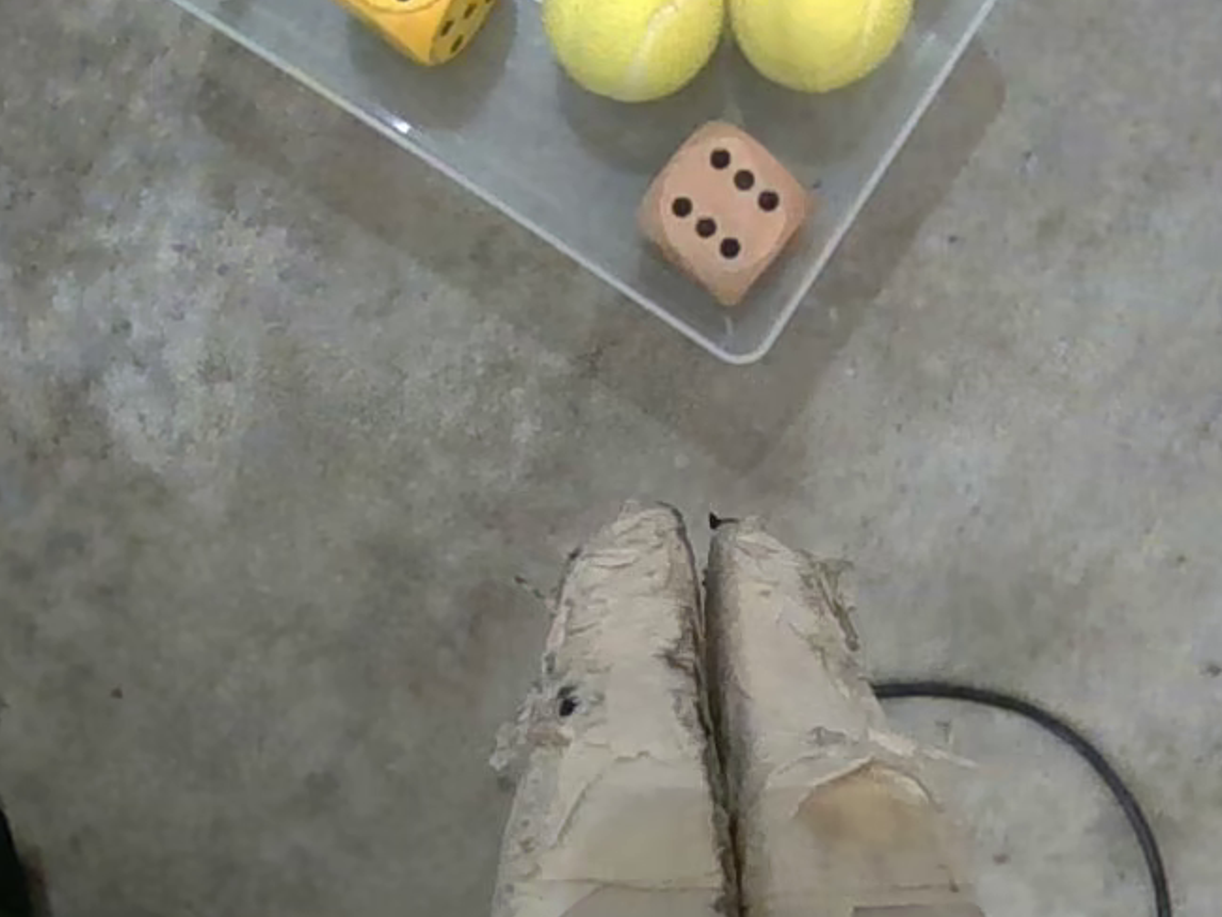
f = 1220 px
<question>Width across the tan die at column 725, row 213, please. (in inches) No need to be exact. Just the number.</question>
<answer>2</answer>
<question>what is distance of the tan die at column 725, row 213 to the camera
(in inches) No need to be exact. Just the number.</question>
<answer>17</answer>
